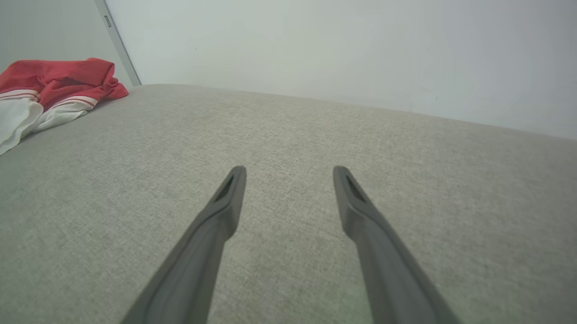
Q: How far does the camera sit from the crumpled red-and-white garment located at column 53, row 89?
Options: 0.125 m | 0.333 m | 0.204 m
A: 0.333 m
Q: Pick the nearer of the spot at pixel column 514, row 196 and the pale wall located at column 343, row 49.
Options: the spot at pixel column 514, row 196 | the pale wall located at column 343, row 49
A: the spot at pixel column 514, row 196
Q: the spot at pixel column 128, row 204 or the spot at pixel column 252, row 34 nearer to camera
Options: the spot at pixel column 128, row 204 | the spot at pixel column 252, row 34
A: the spot at pixel column 128, row 204
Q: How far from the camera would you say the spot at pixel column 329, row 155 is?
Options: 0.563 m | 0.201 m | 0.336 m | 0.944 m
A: 0.201 m
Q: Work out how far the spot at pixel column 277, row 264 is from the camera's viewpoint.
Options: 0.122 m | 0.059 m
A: 0.122 m
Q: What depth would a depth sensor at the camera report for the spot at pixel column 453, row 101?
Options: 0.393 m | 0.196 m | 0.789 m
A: 0.393 m
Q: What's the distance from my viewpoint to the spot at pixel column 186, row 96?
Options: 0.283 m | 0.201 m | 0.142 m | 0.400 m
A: 0.400 m
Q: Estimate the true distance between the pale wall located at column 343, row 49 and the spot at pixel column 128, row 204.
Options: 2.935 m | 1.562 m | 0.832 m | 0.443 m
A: 0.443 m
